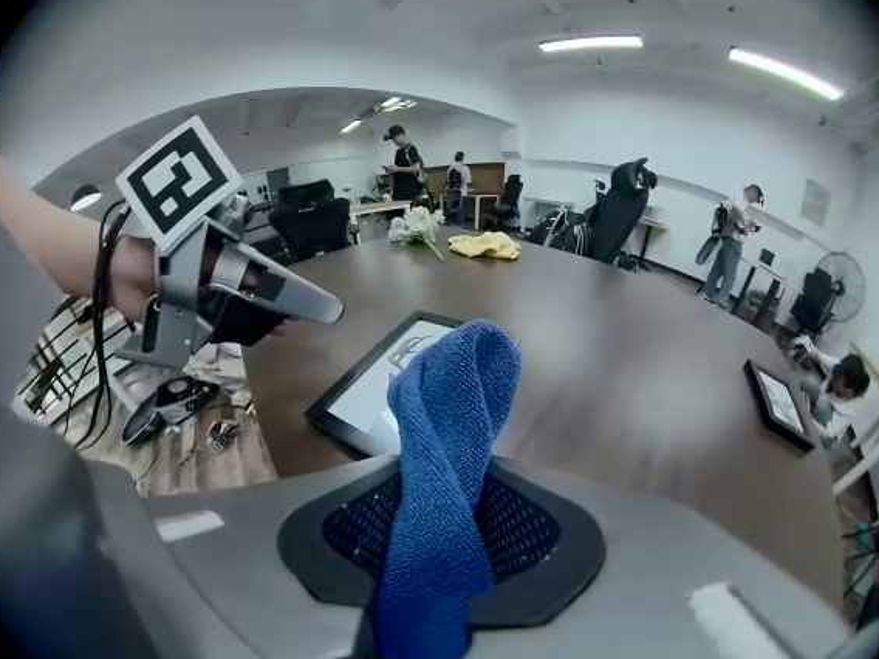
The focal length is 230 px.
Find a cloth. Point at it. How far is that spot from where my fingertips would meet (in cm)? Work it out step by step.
Where the fingertips would meet: at (434, 451), depth ≈ 10.7 cm
Cloth: at (494, 243), depth ≈ 55.8 cm
Forward = object depth − fingertip depth = 55.8 − 10.7 = 45.1 cm
Right of the fingertips ≈ 12.2 cm
Down from the fingertips ≈ -30.1 cm
Distance = √(forward² + right² + down²) = √(45.1² + 12.2² + (-30.1)²) = 55.6 cm
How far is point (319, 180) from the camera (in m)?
1.10
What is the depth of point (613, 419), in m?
0.19
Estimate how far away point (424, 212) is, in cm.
66.8
